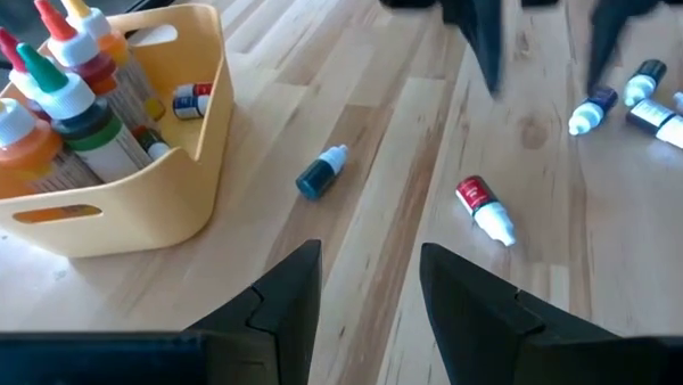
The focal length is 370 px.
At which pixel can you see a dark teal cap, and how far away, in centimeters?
[55, 71], 21.1 centimeters

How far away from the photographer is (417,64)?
0.358 m

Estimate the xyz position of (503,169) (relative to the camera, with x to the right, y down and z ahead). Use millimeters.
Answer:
(117, -17, 264)

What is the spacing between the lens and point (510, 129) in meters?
0.288

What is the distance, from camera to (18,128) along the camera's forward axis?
8.18 inches

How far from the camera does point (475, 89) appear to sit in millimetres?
323

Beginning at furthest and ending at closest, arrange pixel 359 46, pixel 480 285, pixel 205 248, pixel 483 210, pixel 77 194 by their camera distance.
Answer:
1. pixel 359 46
2. pixel 205 248
3. pixel 483 210
4. pixel 77 194
5. pixel 480 285

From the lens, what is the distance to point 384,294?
0.216 metres

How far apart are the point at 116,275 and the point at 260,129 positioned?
0.517 ft

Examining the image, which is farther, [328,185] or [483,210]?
[328,185]

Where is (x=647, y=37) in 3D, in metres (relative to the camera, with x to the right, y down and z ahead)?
(0.286, -0.145, 0.342)

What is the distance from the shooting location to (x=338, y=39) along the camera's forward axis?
40.5 cm

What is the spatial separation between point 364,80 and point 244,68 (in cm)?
13.2

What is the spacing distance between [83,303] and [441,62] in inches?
13.74

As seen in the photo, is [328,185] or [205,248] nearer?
[205,248]

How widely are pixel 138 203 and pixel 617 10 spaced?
0.830 feet

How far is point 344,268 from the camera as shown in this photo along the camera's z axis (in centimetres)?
23.0

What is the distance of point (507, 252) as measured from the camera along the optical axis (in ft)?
0.732
